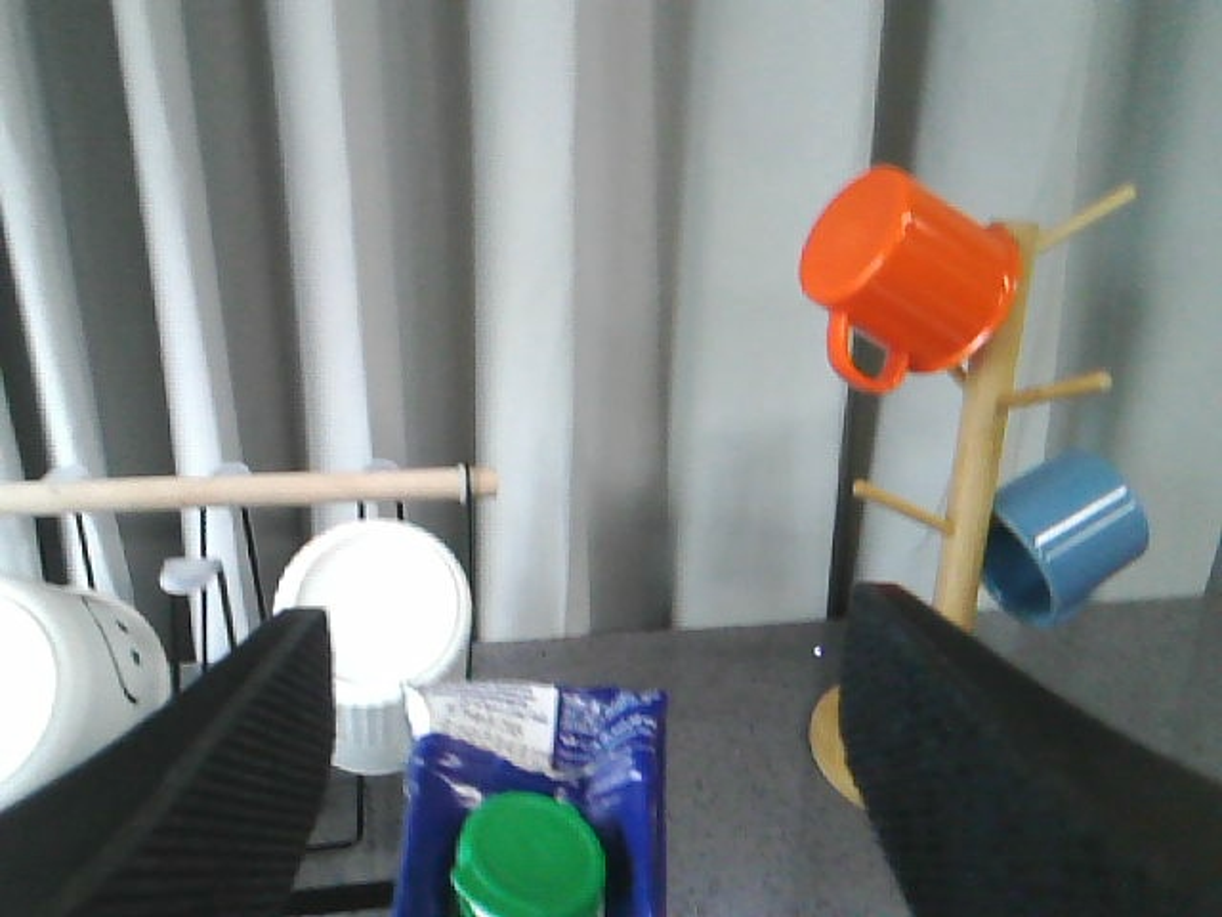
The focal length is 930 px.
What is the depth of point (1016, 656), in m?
0.618
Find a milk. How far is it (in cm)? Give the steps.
Position in the image: (539, 799)
Endpoints: (409, 798), (663, 798)
Span in pixels = 663 - 409 = 254 px
True span: about 5.6 cm
Distance = focal length * true span / span in pixels = 930 * 5.6 / 254 = 20.5 cm
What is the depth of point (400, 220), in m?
0.538
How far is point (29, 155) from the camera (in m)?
0.476
